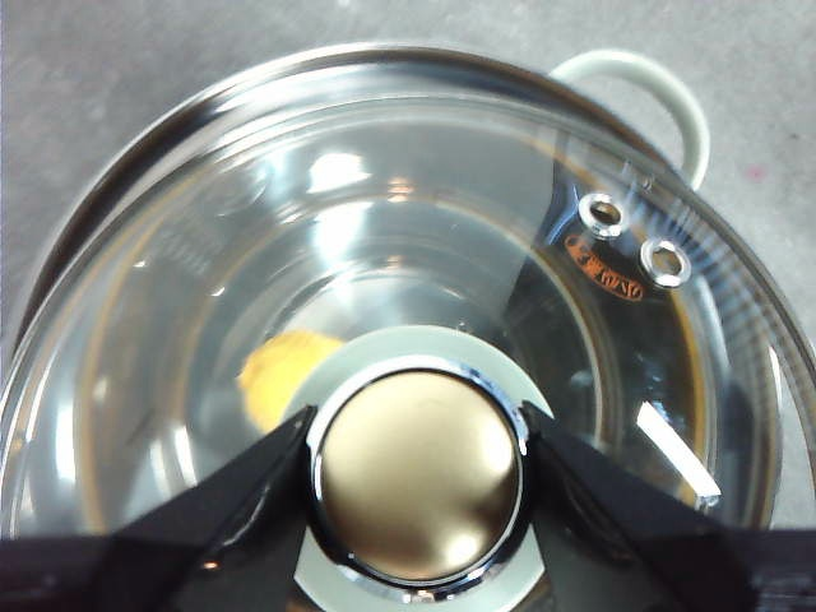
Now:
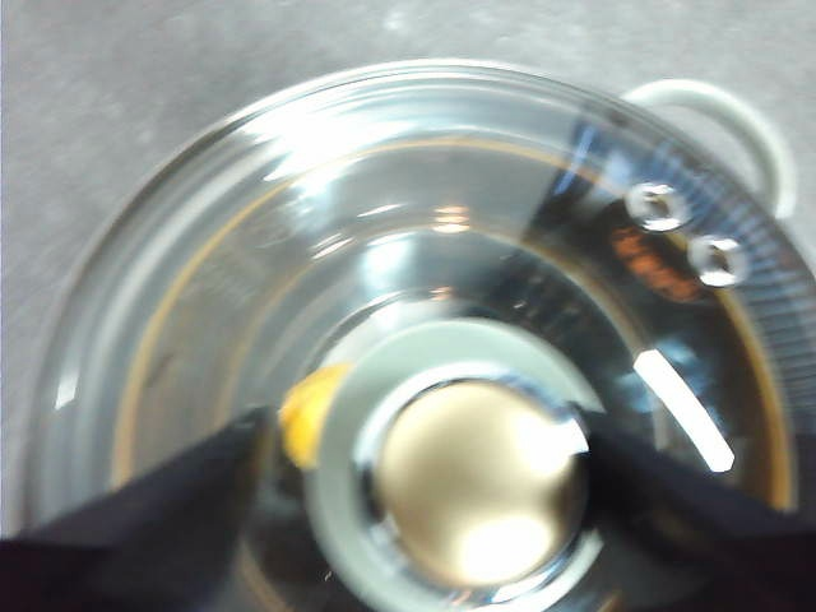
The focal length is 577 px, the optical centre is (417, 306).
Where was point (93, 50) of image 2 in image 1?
[42, 27]
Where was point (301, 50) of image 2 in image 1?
[253, 26]
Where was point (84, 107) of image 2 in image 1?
[34, 84]
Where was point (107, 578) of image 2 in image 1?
on the gripper
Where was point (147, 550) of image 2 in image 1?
on the gripper
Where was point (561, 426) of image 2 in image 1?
moved
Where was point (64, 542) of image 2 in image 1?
on the gripper
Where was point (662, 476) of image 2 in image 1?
on the gripper
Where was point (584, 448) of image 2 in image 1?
moved
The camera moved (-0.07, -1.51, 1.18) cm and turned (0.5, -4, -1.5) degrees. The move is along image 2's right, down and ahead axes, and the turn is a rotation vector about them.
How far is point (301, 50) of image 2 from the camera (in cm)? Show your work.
In image 1: (253, 26)
Lens distortion: small
Without the rotation = (253, 26) rotated by (-0.5, 4, 1.5) degrees = (303, 33)
Shift in y = 33 − 50 = -17 px
Pixels from centre = 33 − 306 = -273 px
Depth = (focal length × move down − pixels from centre × move ahead) ÷ shift = (577 × (-1.51) − (-273) × 1.18) ÷ (-17) = (-871.27 − (-322.14)) ÷ (-17) = -549.13 ÷ (-17) = 32.3 cm
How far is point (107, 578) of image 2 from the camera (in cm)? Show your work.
In image 1: it moves with the camera, so can't triangulate
Estimated depth ≈ 7.4 cm
